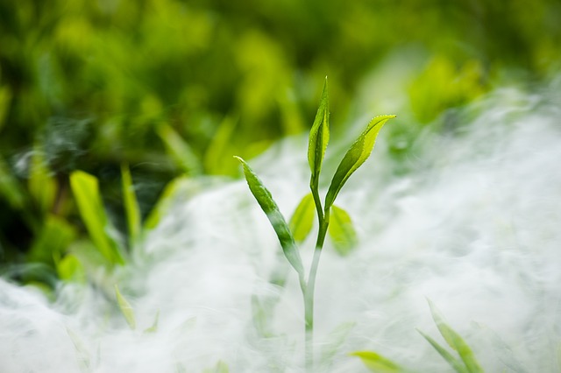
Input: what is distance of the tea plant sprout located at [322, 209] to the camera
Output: 9.3 inches
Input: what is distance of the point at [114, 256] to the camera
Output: 11.3 inches
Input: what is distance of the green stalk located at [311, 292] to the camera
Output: 8.9 inches
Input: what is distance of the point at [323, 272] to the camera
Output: 10.6 inches
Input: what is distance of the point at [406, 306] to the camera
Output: 9.6 inches
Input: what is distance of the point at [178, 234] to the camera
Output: 11.8 inches
